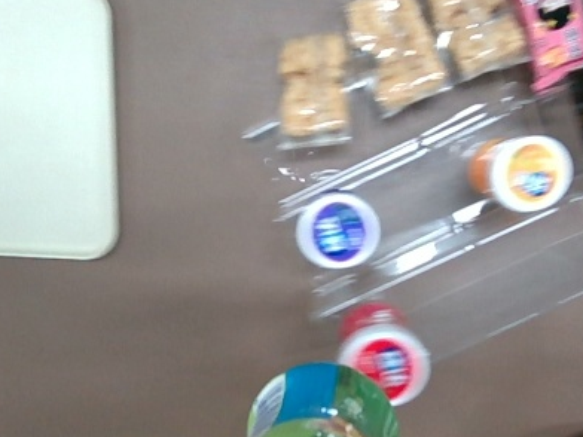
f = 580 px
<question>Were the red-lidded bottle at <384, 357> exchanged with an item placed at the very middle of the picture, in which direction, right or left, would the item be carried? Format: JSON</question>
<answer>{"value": "right"}</answer>
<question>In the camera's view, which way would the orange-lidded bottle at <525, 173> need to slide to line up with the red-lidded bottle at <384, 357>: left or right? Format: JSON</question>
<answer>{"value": "left"}</answer>
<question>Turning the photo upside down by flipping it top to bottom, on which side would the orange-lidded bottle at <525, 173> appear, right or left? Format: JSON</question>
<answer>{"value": "right"}</answer>
